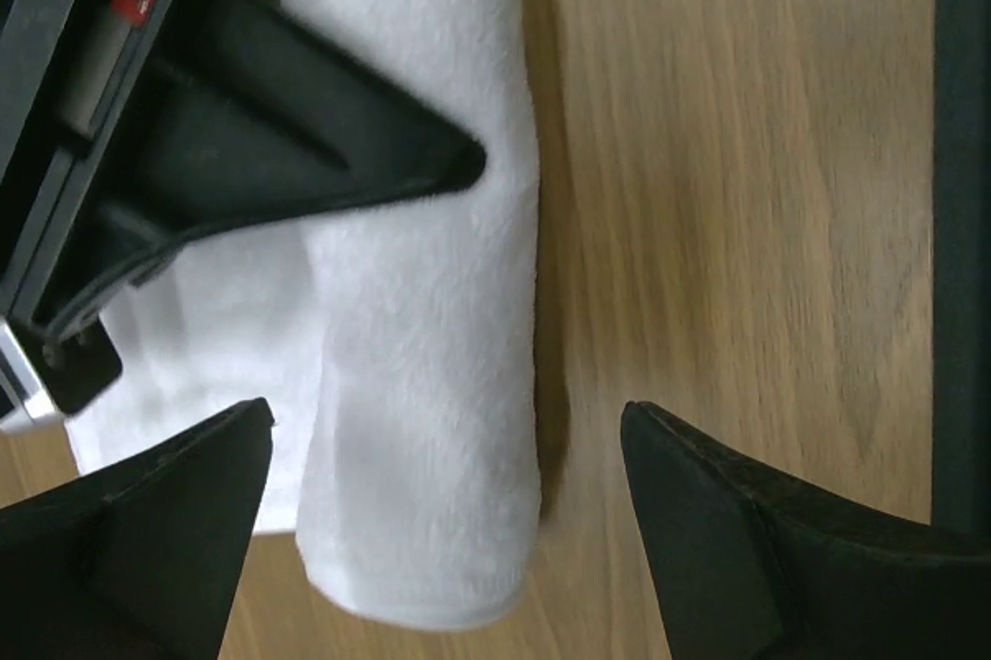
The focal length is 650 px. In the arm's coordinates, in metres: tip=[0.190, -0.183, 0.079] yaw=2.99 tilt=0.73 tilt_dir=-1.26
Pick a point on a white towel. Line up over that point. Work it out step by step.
White towel: at (379, 325)
Where the gripper would land: (498, 369)
Error right in the picture ≈ -0.031 m
Error up in the picture ≈ 0.012 m
Picture right, in the arm's axes = (cos(yaw), sin(yaw)) = (cos(2.99), sin(2.99)) = (-0.989, 0.151)
Picture up, in the arm's axes = (-sin(yaw), cos(yaw)) = (-0.151, -0.989)
Move = error right × picture right + error up × picture up = -0.031 × (-0.989, 0.151) + 0.012 × (-0.151, -0.989) = (0.029, -0.017) m
Target = tip + move = (0.190, -0.183) + (0.029, -0.017) = (0.219, -0.200) m
Length of the move = √(0.029² + (-0.017)²) = 0.034 m
Lined up to begin with (within 0.02 m)? 0.034 ≥ 0.02, so no
